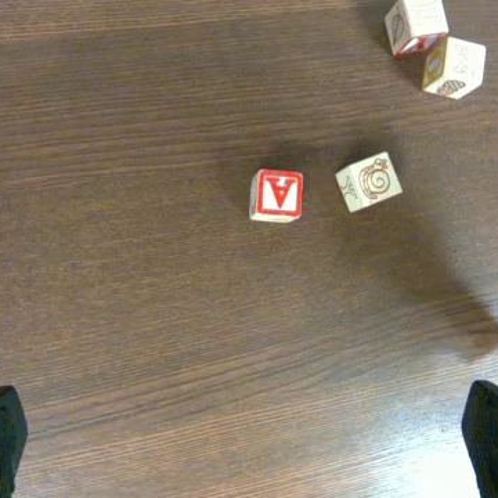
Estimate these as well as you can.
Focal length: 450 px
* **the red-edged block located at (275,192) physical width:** 3.3 cm
